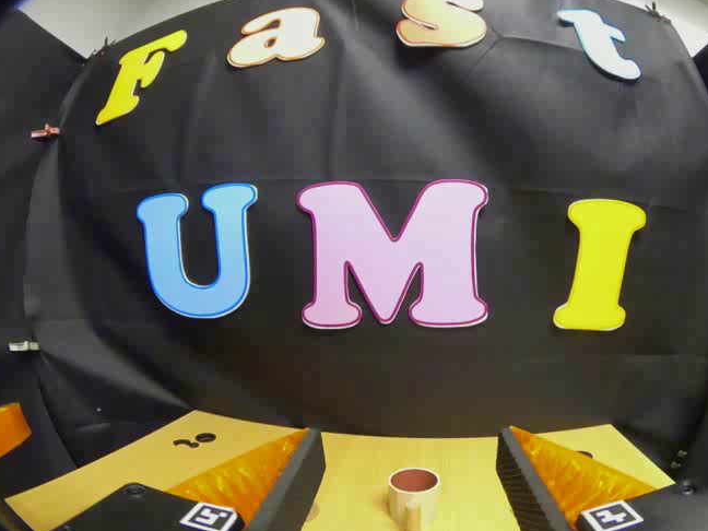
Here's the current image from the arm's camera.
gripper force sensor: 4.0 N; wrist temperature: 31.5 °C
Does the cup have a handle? Yes, the cup has a handle.
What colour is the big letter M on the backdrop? The letter M is light pinkish-purple with a darker magenta outline.
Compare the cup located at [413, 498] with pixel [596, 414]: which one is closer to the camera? The cup located at [413, 498]
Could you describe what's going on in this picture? A two-fingered gripper is reaching over a light wooden surface with a small cup sitting between its fingers. Behind it hangs a dark cloth backdrop decorated with large colourful letters.
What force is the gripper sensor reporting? 4.0 N
